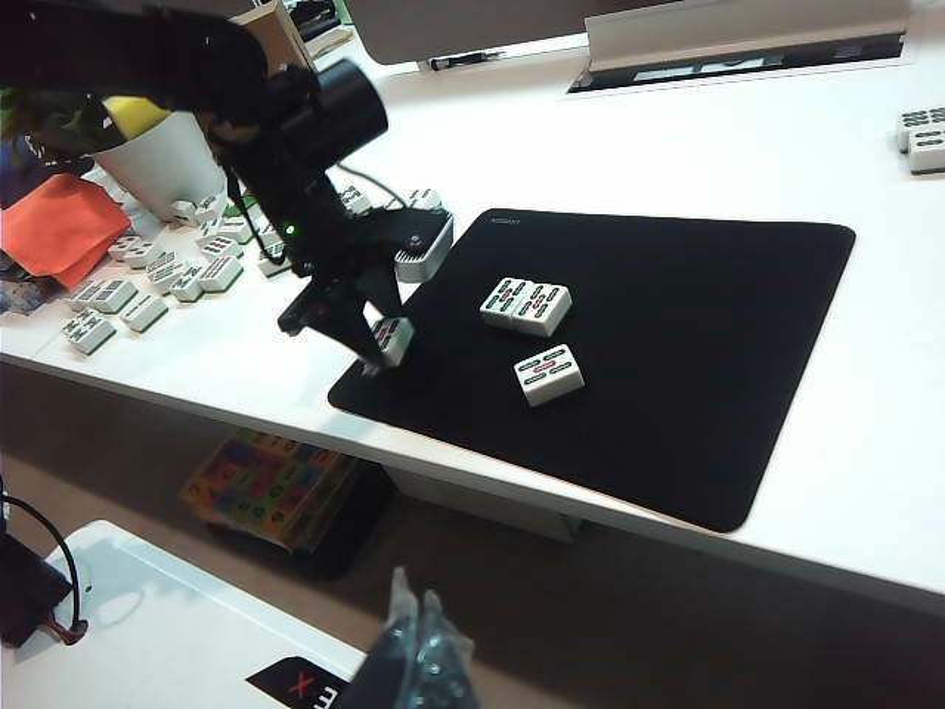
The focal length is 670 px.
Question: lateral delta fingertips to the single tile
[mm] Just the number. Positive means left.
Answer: -51

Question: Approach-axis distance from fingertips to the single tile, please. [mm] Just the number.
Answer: 352

